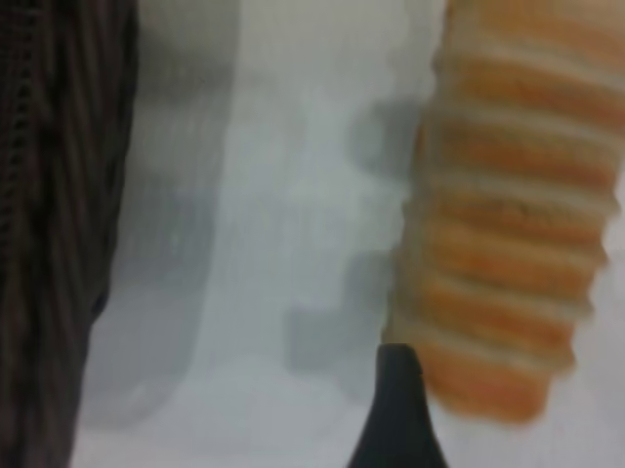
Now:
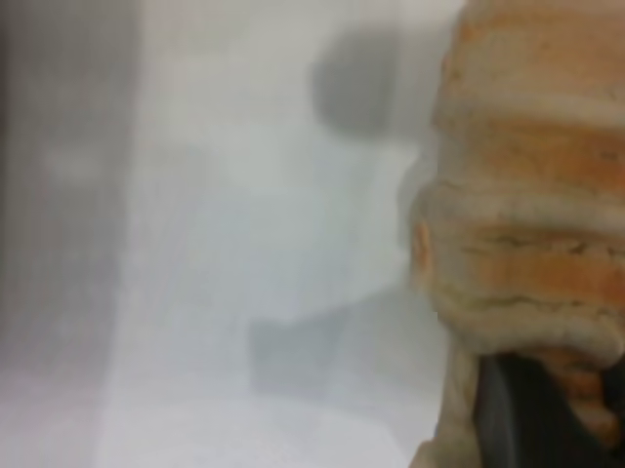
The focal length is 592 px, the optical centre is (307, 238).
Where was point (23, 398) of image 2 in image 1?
[129, 316]
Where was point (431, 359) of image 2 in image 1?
hidden
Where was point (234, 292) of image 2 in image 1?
[302, 220]
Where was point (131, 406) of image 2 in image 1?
[218, 320]
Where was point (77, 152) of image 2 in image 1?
[174, 106]
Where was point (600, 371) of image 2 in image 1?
on the gripper
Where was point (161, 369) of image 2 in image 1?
[242, 287]
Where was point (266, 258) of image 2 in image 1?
[328, 189]
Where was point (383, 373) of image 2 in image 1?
hidden
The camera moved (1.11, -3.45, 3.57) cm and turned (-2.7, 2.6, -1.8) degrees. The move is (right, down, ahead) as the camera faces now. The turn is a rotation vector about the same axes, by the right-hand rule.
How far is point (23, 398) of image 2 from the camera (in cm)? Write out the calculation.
Match in image 1: (129, 316)
Lens distortion: small
Corrected for the turn = (129, 316) rotated by (2.7, -2.6, 1.8) degrees = (98, 283)
Parallax in y = 283 - 398 = -115 px
Pixels from centre = 283 - 238 = 45 px
Depth = (focal length * move down - pixels from centre * move ahead) / parallax = (592 * (-3.45) - 45 * 3.57) / (-115) = (-2042.4 - 160.65) / (-115) = -2203.05 / (-115) = 19.2 cm
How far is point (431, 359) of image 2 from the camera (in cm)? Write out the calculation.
Match in image 1: hidden, so can't triangulate
Estimated depth ≈ 18.7 cm
